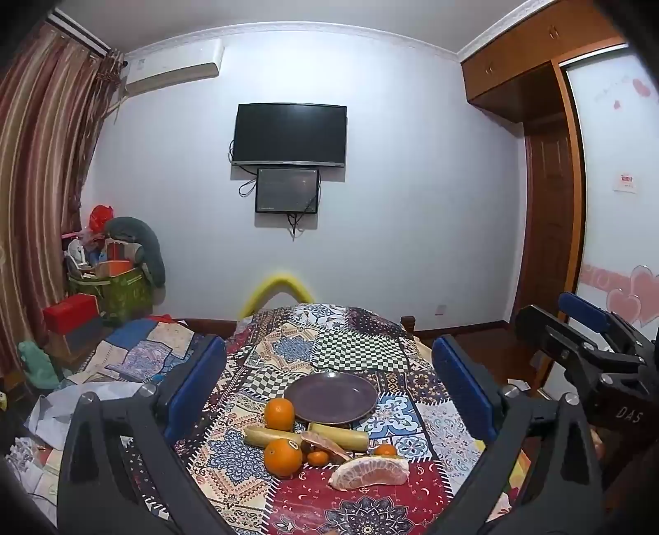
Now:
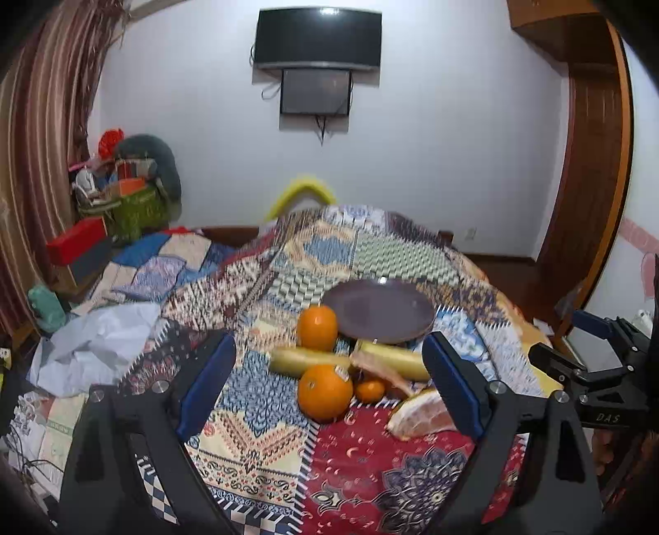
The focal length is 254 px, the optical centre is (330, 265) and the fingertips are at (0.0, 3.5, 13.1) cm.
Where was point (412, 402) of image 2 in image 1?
[347, 464]
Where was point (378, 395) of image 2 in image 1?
[324, 460]
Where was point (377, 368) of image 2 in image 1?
[320, 442]
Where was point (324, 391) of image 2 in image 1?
[281, 456]
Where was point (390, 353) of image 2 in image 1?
[333, 431]
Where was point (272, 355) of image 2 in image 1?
[245, 432]
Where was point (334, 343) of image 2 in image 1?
[292, 425]
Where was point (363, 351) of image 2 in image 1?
[312, 430]
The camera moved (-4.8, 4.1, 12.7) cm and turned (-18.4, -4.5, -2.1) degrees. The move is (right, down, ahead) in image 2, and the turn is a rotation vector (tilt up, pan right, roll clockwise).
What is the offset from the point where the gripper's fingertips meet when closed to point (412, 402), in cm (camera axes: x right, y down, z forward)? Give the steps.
Same point in image 1: (347, 464)
Lens distortion: too large to triangulate
Estimated depth ~ 23.3 cm
Right of the camera ~ 8.9 cm
Down from the camera ~ 14.7 cm
From the fingertips = (right, down, depth) - fingertips = (8.9, 14.7, 23.3) - (0.0, 3.5, 13.1) = (8.9, 11.2, 10.2) cm
Would the fingertips close on that exact spot? no
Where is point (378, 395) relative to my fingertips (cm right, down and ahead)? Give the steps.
Same point in image 1: (324, 460)
Lens distortion: too large to triangulate
Estimated depth ~ 26.4 cm
Right of the camera ~ 5.6 cm
Down from the camera ~ 15.1 cm
From the fingertips = (right, down, depth) - fingertips = (5.6, 15.1, 26.4) - (0.0, 3.5, 13.1) = (5.6, 11.6, 13.3) cm
Would the fingertips close on that exact spot? no
